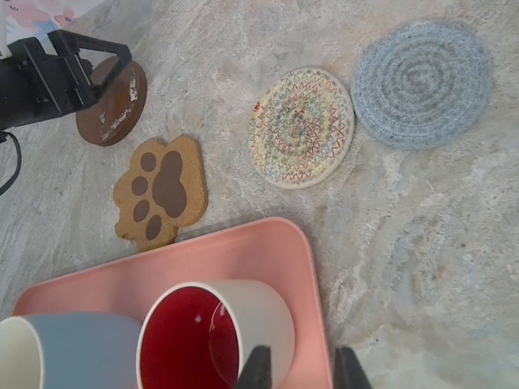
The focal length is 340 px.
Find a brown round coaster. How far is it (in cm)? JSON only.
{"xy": [108, 120], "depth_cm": 42.0}
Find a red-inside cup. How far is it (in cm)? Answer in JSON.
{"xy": [190, 342], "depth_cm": 27.1}
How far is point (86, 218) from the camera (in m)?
0.41
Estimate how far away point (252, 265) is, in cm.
30.5
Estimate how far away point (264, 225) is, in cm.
30.4
